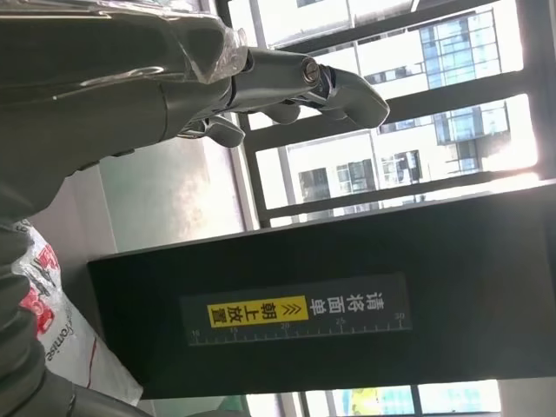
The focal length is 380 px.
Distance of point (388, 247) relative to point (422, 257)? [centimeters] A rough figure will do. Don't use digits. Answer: Three centimetres
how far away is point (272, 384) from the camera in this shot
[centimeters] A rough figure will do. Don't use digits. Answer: Thirty-four centimetres
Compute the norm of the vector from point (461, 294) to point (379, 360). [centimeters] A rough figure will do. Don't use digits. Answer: Nine centimetres
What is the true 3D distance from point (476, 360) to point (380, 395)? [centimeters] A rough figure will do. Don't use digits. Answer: Two hundred seventy-six centimetres
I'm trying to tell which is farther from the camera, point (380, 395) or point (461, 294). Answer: Point (380, 395)
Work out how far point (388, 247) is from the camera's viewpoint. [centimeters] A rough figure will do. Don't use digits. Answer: Thirty centimetres
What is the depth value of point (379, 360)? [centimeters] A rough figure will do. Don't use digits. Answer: Thirty-one centimetres
